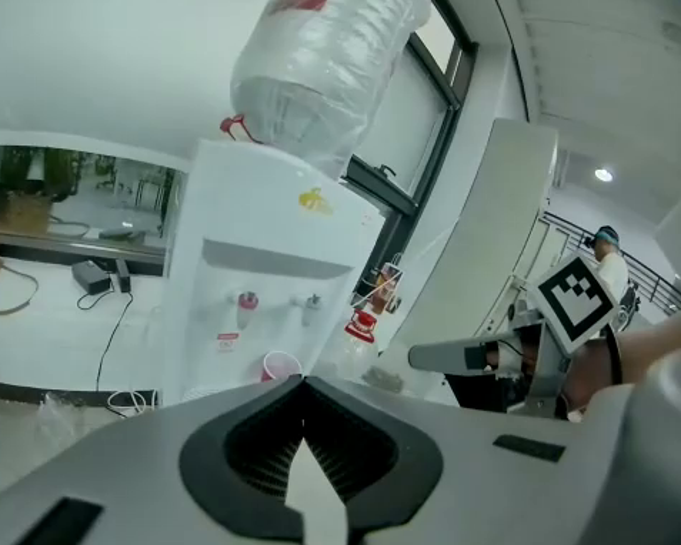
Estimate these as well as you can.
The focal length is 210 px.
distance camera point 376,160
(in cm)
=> 108.5 cm
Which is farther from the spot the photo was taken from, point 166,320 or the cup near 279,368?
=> The cup near 279,368
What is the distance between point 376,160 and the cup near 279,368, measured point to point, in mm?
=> 1099 mm
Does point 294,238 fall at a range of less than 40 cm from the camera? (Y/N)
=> Y
